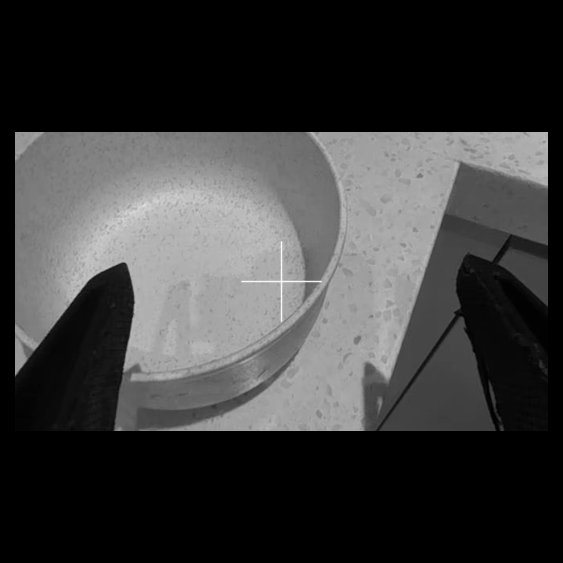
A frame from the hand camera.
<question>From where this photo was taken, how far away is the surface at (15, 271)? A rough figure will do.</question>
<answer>around 0.18 m</answer>
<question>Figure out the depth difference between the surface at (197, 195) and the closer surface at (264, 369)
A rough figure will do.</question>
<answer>around 0.06 m</answer>
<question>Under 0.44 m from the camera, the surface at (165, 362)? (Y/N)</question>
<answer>Y</answer>
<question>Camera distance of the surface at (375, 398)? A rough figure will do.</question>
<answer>around 0.20 m</answer>
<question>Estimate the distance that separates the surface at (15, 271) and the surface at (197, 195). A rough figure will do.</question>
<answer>around 0.09 m</answer>
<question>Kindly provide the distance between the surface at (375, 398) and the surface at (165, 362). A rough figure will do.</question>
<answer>around 0.08 m</answer>
